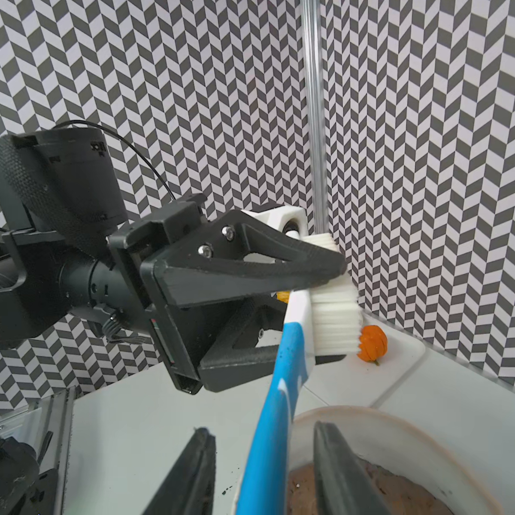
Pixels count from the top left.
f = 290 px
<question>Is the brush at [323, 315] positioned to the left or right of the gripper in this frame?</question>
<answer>right</answer>
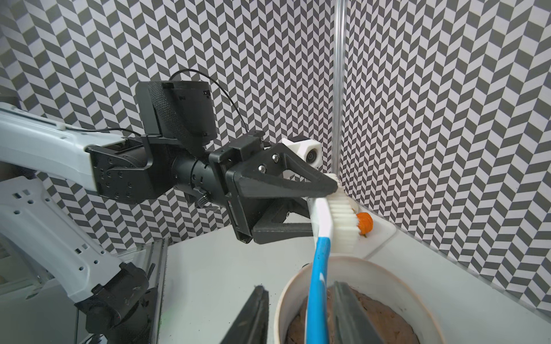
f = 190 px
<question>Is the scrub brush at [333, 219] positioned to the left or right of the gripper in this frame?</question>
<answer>right</answer>
